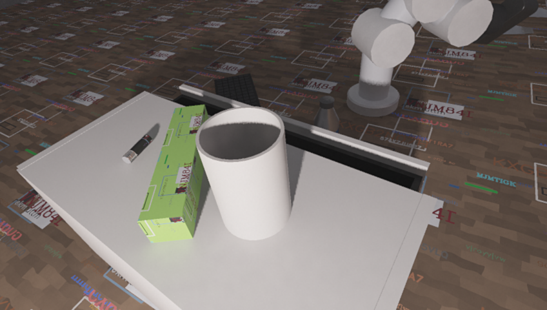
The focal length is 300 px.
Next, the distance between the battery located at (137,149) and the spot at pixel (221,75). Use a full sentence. The battery located at (137,149) and the spot at pixel (221,75) are 73.2cm apart.
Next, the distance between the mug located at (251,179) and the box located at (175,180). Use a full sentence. The mug located at (251,179) and the box located at (175,180) are 12.2cm apart.
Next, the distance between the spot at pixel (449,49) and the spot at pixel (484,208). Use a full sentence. The spot at pixel (449,49) and the spot at pixel (484,208) are 72.5cm apart.
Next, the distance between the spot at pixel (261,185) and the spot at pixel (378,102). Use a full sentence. The spot at pixel (261,185) and the spot at pixel (378,102) are 65.5cm apart.
